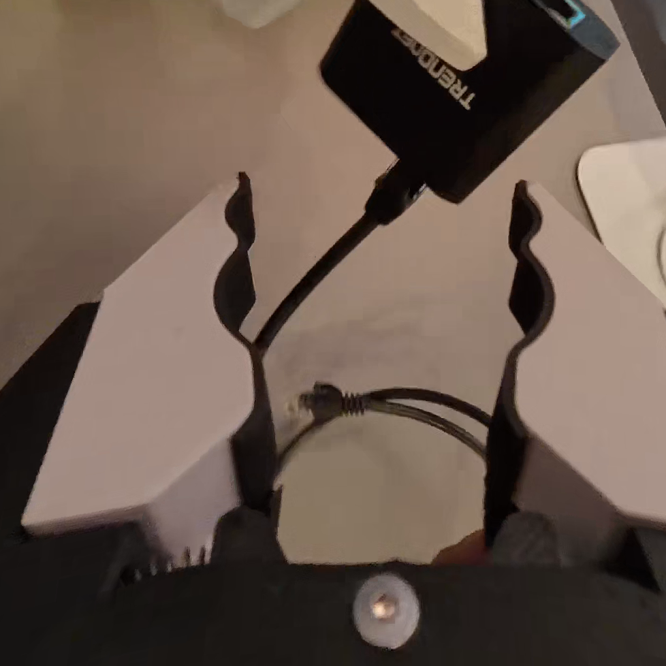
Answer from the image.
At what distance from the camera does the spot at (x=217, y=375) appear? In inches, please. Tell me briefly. Somewhere near 3.2 inches.
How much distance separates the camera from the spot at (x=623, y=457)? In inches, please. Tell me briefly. Roughly 2.7 inches.
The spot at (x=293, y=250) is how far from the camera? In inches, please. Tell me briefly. About 12.5 inches from the camera.
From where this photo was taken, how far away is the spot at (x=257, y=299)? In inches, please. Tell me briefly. Depth: 12.2 inches.
